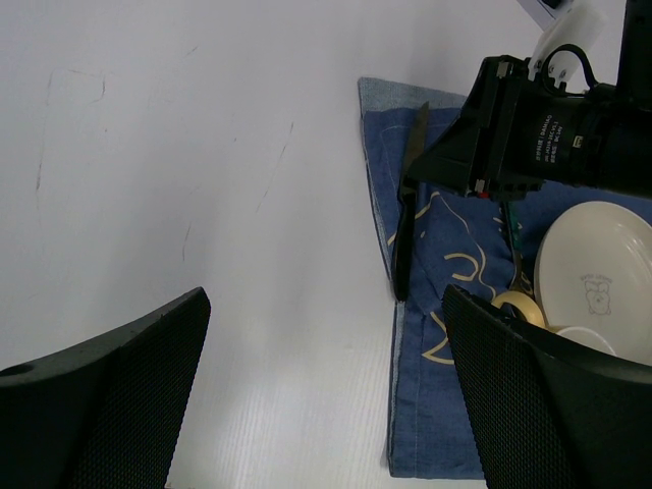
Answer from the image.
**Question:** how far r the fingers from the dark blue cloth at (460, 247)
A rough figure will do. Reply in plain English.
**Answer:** The dark blue cloth at (460, 247) is located 24 cm from the end effector's fingertips.

